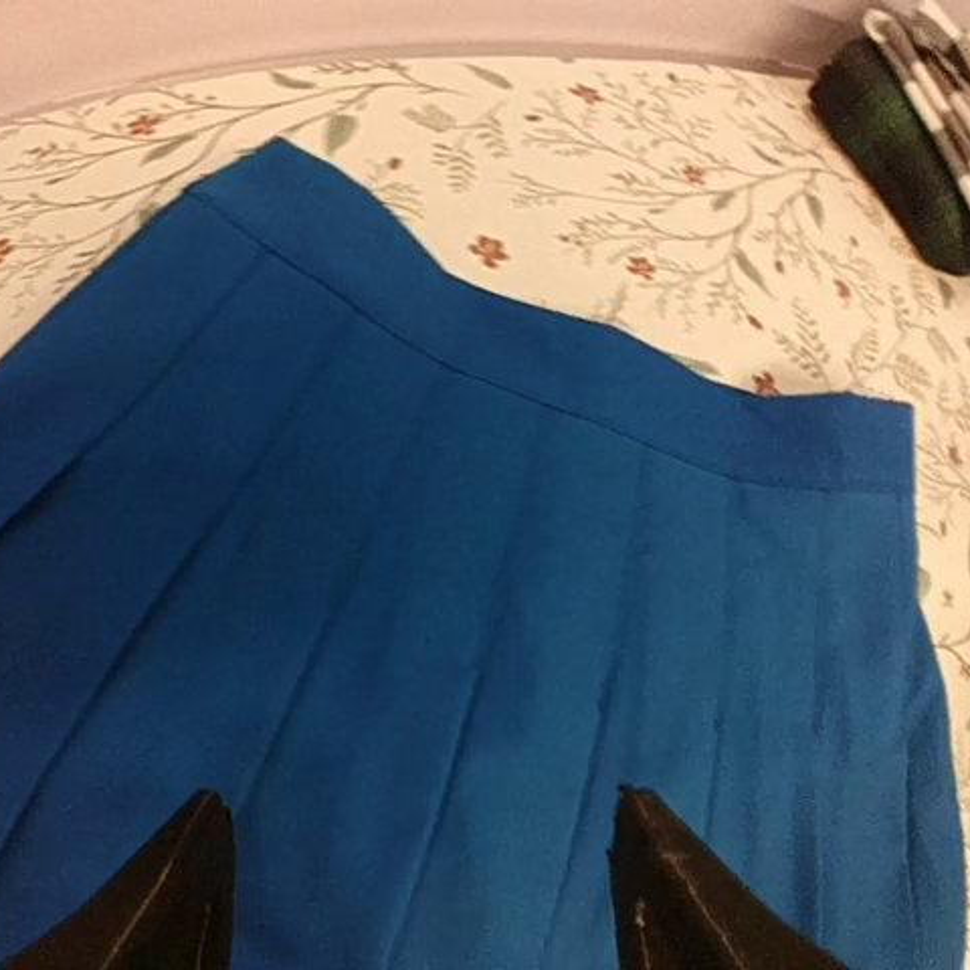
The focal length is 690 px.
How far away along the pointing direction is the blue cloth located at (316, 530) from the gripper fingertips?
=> 129mm.
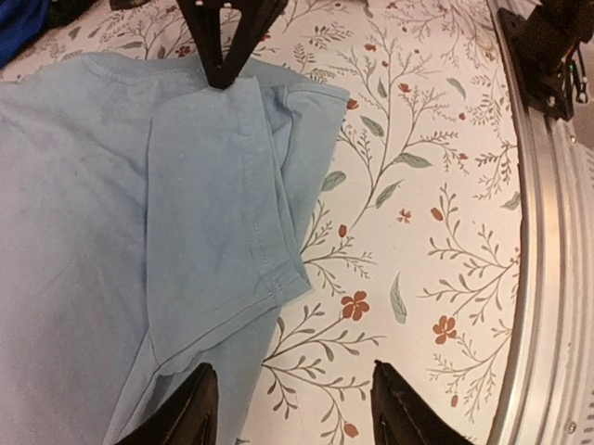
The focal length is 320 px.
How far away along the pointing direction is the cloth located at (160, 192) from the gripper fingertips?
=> 122mm.
